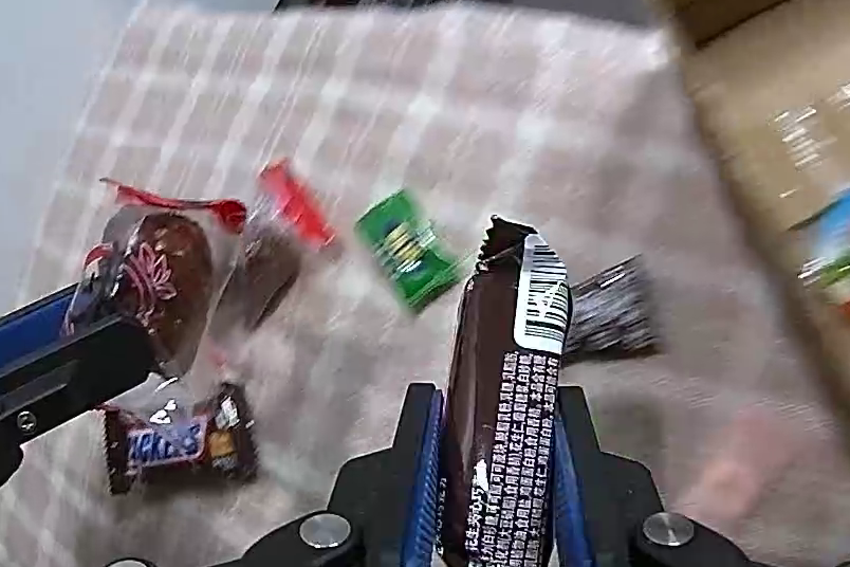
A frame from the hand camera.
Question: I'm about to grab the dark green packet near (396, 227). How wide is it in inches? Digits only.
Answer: 0.9

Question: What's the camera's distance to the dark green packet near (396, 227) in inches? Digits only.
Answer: 9.4

